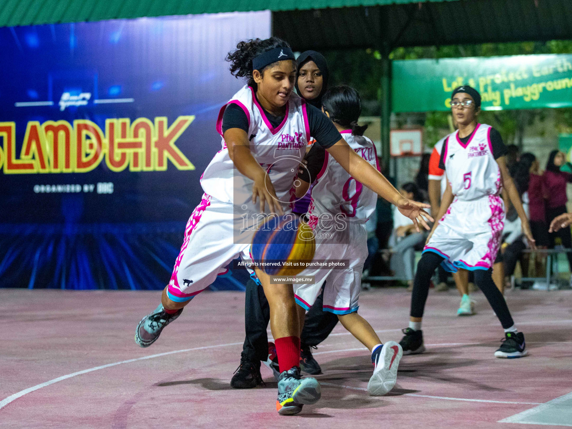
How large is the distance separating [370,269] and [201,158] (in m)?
3.19

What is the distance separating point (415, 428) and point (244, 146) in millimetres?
1634

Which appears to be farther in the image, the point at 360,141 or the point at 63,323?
the point at 63,323

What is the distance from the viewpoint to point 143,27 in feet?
36.8

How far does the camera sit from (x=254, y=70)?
3990 millimetres

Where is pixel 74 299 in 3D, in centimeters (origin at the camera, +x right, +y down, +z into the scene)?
(-298, 119, 1020)

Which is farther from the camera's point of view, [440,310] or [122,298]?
[122,298]

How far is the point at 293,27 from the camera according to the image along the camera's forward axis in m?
14.5

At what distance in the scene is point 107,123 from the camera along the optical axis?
1126 cm

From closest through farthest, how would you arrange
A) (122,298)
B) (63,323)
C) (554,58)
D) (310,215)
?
1. (310,215)
2. (63,323)
3. (122,298)
4. (554,58)

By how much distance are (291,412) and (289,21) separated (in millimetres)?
11699

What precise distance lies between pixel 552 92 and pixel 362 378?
967 cm

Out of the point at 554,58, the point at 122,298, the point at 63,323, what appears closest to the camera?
the point at 63,323

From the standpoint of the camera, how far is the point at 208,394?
4.35m

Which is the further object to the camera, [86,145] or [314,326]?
[86,145]

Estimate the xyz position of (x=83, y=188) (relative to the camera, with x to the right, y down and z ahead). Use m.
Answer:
(-3.18, -0.41, 11.40)

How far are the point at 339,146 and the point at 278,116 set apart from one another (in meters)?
0.37

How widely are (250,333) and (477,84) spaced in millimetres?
9746

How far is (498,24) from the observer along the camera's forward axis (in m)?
13.7

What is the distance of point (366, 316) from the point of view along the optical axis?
8.28 metres

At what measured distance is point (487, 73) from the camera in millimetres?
13138

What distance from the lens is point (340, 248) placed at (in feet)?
15.2

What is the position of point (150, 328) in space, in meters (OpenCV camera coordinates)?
(-0.85, 0.71, 4.53)
